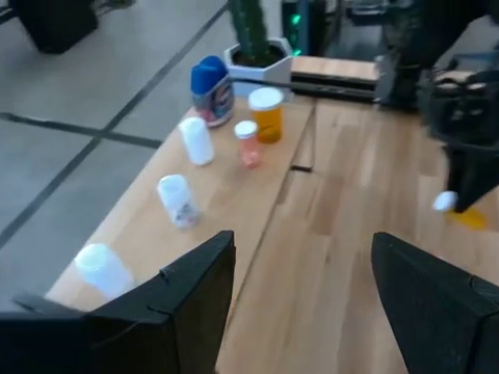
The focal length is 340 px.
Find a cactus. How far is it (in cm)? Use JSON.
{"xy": [246, 27], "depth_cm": 62.3}
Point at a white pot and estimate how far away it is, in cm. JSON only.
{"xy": [276, 73], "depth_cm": 65.8}
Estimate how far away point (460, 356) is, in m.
0.064
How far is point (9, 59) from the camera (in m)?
2.797
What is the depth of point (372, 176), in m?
0.632
